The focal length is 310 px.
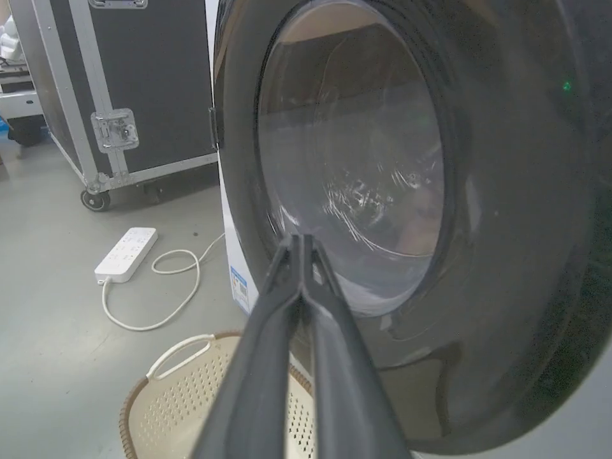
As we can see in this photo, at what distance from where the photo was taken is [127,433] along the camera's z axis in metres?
0.397

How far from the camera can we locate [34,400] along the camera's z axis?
0.562m

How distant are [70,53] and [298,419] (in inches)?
41.17

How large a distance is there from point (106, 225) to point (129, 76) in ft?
1.711

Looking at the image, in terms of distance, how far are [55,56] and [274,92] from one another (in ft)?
2.588

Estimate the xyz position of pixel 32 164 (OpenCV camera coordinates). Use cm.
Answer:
(-147.6, -35.3, 158.0)

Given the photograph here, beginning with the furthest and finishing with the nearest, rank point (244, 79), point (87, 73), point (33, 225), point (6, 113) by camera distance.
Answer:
1. point (6, 113)
2. point (33, 225)
3. point (87, 73)
4. point (244, 79)

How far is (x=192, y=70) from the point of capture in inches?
40.99

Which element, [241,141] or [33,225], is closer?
[241,141]

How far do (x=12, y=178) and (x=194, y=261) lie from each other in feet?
4.006

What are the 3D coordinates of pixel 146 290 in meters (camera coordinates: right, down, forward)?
(-0.433, 0.166, 0.829)

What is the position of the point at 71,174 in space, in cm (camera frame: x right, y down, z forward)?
(-115.3, -27.1, 146.0)

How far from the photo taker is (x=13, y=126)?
1.681 m

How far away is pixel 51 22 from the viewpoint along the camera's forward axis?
739mm

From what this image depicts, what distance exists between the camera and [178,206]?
123.6 centimetres

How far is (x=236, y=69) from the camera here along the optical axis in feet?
1.298

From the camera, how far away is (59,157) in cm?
165.1

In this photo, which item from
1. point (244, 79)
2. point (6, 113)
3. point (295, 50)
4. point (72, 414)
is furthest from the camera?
point (6, 113)

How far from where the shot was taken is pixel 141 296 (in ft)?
2.651

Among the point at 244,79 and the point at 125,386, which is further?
the point at 125,386

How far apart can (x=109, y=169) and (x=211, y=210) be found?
1.223 feet

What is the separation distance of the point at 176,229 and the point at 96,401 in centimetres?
61.6

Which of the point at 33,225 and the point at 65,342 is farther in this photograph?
the point at 33,225
